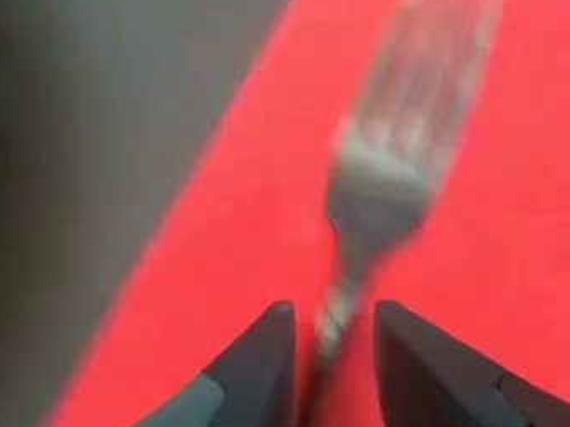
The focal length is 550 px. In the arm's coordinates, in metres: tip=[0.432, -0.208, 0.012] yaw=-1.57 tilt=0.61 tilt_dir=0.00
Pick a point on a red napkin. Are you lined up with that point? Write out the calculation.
Red napkin: at (562, 264)
Spot straight below the gripper: (337, 332)
Error right in the image ≈ 0.049 m
Error up in the image ≈ 0.014 m
Image right, in the arm's axes = (cos(yaw), sin(yaw)) = (cos(-1.57), sin(-1.57)) = (0.001, -1.000)
Image up, in the arm's axes = (-sin(yaw), cos(yaw)) = (1.000, 0.001)
Move = error right · image right + error up · image up = 0.049 · (0.001, -1.000) + 0.014 · (1.000, 0.001) = (0.014, -0.049) m
New position = tip + move = (0.432, -0.208) + (0.014, -0.049) = (0.446, -0.257) m
Distance to move = √(0.014² + (-0.049)²) = 0.051 m
Lined up (within 0.02 m)? 0.051 ≥ 0.02, so no
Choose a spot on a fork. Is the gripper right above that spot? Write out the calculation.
Fork: at (375, 153)
Spot straight below the gripper: (337, 332)
Error right in the image ≈ 0.007 m
Error up in the image ≈ 0.033 m
Image right, in the arm's axes = (cos(yaw), sin(yaw)) = (cos(-1.57), sin(-1.57)) = (0.001, -1.000)
Image up, in the arm's axes = (-sin(yaw), cos(yaw)) = (1.000, 0.001)
Move = error right · image right + error up · image up = 0.007 · (0.001, -1.000) + 0.033 · (1.000, 0.001) = (0.033, -0.007) m
New position = tip + move = (0.432, -0.208) + (0.033, -0.007) = (0.465, -0.215) m
Distance to move = √(0.033² + (-0.007)²) = 0.034 m
Lined up (within 0.02 m)? 0.034 ≥ 0.02, so no
